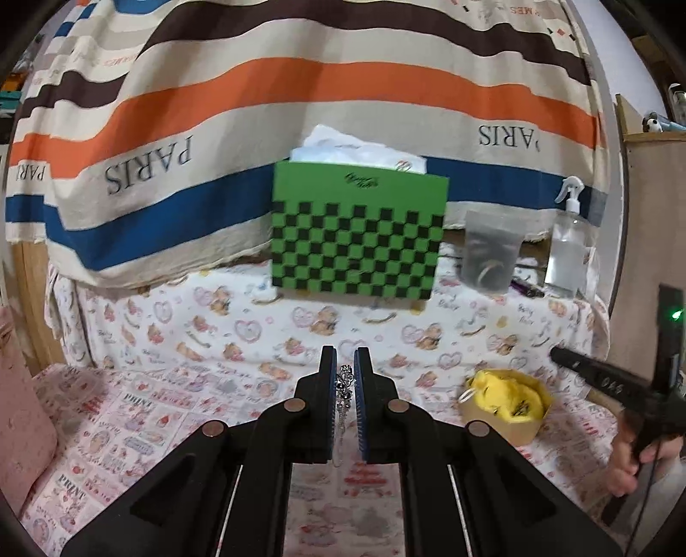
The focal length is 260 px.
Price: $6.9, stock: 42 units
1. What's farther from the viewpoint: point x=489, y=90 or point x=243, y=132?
Point x=489, y=90.
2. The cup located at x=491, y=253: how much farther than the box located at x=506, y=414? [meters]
0.085 metres.
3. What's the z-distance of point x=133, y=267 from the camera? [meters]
0.263 metres.
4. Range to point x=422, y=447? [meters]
0.059 metres.
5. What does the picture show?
A black gripper points at a surface covered in printed cloth, with a green and black checkered bag, a clear container, a spray bottle and a small container of yellow material, while a hand holds a black device at the right.
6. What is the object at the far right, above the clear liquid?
A white spray nozzle
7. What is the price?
The price is $6.9.
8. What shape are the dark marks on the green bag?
They are squares in a checkered pattern.
